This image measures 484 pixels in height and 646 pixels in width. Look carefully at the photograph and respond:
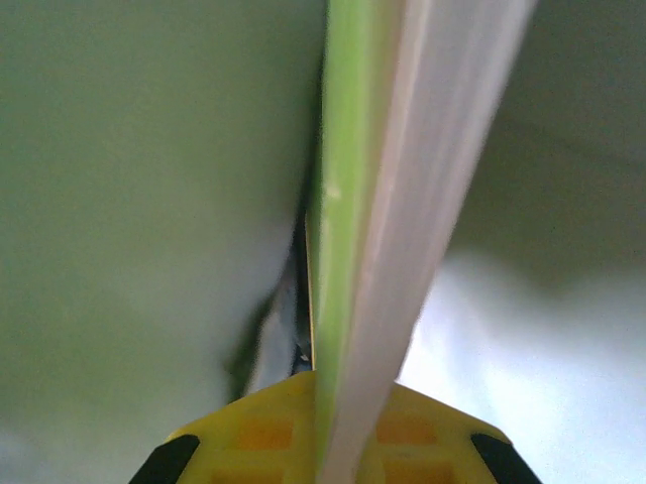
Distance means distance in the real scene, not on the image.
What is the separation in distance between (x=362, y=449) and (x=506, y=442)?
0.85 inches

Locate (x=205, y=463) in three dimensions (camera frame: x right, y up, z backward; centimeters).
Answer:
(-1.7, -3.1, -5.6)

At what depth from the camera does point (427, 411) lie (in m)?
0.070

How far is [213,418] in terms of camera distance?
6.8 centimetres

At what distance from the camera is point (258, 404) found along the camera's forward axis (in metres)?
0.073

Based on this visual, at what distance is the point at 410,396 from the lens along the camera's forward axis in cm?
7.5

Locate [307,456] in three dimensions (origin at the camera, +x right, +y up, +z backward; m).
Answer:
(-0.002, -0.031, -0.058)

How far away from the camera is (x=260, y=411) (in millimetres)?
72

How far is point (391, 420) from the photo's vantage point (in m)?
0.069

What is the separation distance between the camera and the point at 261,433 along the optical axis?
69mm

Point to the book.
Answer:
(343,202)

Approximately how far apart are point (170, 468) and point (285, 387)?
0.029 metres

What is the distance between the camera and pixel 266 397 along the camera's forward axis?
0.249 ft
